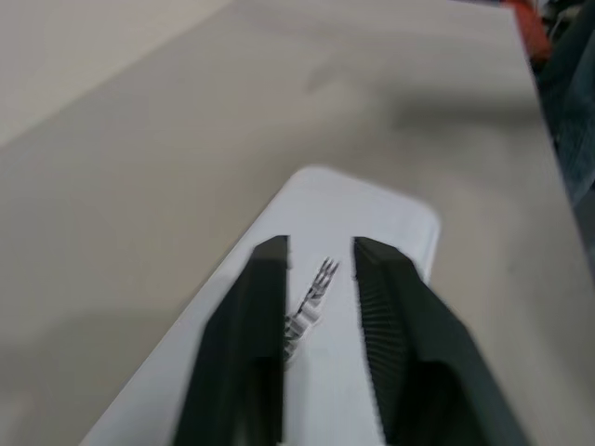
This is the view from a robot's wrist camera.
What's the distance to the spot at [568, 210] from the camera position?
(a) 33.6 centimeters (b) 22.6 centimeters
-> b
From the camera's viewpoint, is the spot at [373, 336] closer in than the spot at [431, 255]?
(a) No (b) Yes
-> b
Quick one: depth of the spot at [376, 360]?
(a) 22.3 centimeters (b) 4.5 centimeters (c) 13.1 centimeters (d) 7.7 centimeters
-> d
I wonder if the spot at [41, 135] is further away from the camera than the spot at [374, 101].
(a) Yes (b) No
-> b
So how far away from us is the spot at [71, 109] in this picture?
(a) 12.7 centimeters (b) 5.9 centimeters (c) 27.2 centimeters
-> c
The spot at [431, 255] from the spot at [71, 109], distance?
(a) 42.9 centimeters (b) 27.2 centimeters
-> b
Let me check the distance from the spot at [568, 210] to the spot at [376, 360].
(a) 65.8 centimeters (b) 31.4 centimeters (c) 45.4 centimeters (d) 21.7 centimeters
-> d
